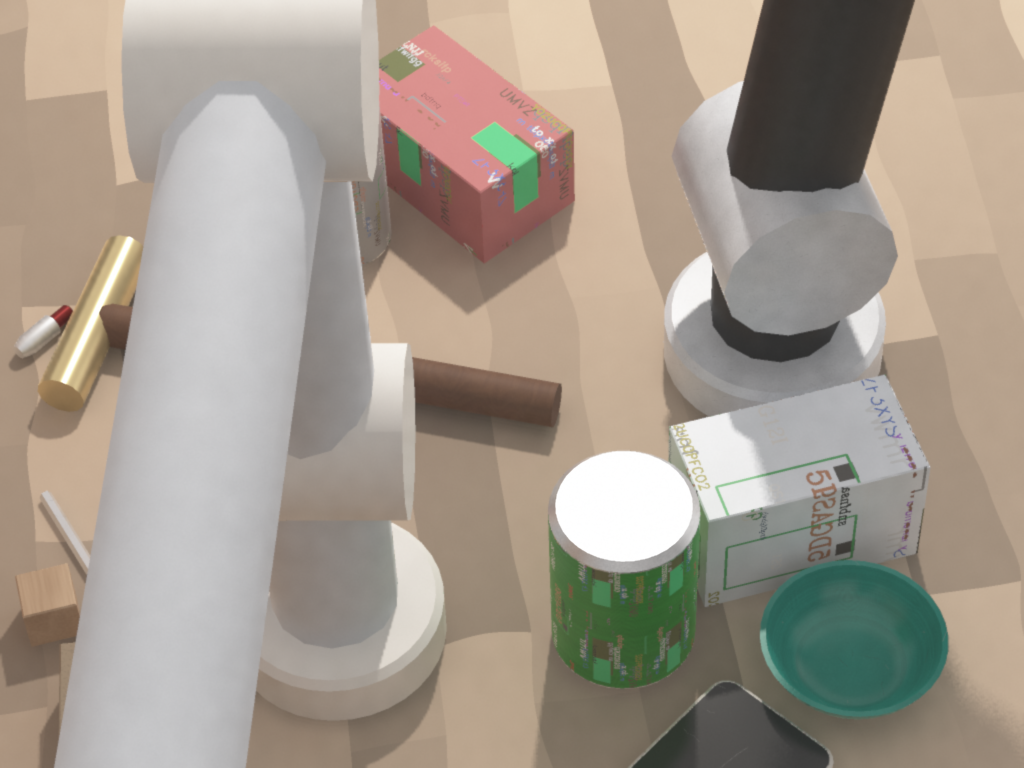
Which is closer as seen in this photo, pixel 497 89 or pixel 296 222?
pixel 296 222

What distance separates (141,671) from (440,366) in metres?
0.591

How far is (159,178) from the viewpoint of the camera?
1015mm

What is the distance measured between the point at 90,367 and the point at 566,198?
29.6 cm

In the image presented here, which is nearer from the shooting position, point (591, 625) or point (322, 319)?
point (322, 319)

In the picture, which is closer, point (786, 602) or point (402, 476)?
point (402, 476)

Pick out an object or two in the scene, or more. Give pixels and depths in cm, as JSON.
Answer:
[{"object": "can", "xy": [623, 568], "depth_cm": 128.2}]

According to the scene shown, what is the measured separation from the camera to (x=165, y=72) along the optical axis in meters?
1.019

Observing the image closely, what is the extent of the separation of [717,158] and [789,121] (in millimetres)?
74

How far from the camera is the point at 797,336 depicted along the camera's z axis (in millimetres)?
1440

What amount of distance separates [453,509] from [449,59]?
29.0 centimetres

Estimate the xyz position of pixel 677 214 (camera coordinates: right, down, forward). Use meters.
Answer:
(0.097, -0.099, 1.573)

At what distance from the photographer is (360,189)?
1.502 meters

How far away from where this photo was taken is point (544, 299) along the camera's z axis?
1534 mm

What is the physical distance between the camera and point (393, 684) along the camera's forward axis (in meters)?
1.345

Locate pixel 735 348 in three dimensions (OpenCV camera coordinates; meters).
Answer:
(0.121, -0.019, 1.459)

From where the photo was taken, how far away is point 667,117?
1623 millimetres

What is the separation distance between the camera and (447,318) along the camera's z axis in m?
1.527
